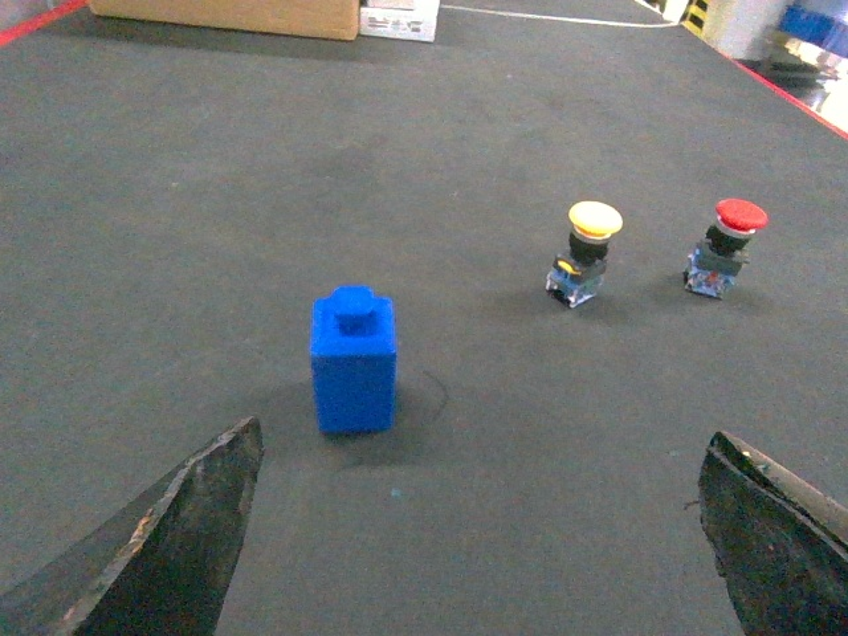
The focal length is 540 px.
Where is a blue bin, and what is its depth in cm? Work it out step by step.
Pixel: (354, 347)
Edge pixels: (312, 359), (395, 359)
Size in pixels = 395 − 312 = 83 px
Real size ≈ 4.4 cm
Distance from the camera = focal length × real size ÷ size in pixels = 540 × 4.4 ÷ 83 = 28.6 cm
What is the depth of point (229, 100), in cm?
71.3
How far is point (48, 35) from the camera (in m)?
0.835
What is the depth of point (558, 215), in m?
0.557
